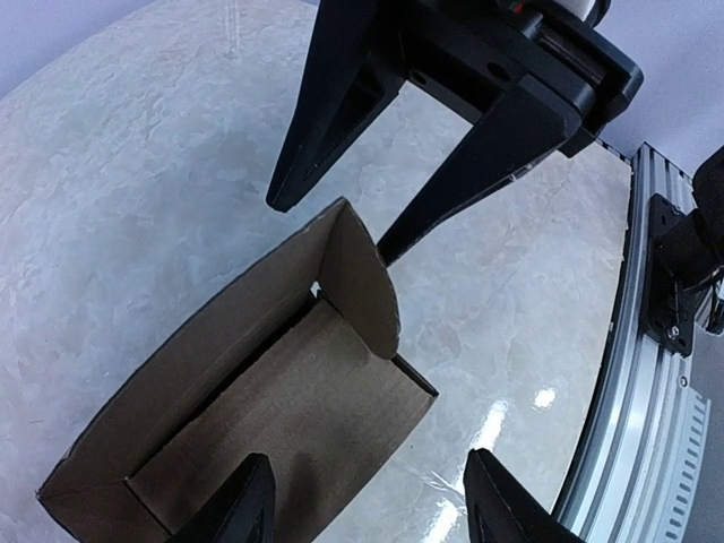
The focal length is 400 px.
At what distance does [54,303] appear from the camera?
23.0 centimetres

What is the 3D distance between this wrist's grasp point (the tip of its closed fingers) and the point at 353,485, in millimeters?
42

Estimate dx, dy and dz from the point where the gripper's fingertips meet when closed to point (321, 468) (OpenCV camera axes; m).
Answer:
(-0.016, 0.018, 0.034)

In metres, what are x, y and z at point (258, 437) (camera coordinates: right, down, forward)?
(-0.037, 0.058, 0.129)

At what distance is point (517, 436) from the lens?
0.24 m

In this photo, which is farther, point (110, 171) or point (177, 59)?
point (177, 59)

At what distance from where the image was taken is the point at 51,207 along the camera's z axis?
0.27m

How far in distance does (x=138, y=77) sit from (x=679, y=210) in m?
0.64

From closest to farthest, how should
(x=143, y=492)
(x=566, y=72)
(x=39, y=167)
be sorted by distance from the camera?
1. (x=566, y=72)
2. (x=143, y=492)
3. (x=39, y=167)

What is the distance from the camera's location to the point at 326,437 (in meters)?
0.13

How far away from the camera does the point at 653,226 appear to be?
1.155ft

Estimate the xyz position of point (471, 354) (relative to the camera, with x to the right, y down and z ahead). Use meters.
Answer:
(0.074, 0.056, 0.263)

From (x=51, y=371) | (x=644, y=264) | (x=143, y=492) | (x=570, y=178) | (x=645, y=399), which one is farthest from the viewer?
(x=570, y=178)

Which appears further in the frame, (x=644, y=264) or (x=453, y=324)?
(x=644, y=264)

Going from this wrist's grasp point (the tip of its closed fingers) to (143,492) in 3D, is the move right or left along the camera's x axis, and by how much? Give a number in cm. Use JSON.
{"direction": "left", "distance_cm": 7.9}

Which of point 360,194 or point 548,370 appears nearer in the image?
point 548,370

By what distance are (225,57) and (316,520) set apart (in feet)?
1.46

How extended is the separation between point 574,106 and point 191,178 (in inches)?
11.40

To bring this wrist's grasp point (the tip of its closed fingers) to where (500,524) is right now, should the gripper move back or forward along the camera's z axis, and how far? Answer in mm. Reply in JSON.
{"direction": "back", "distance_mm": 28}

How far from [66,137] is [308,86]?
1.127 ft

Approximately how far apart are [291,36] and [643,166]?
1.557 ft

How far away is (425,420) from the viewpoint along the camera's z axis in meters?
0.24

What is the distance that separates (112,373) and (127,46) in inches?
16.08

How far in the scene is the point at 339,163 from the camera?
1.074 ft

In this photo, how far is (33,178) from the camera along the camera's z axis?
0.28 metres

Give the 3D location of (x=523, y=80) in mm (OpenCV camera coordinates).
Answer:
(41, -49, 89)

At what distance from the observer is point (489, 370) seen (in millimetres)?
260
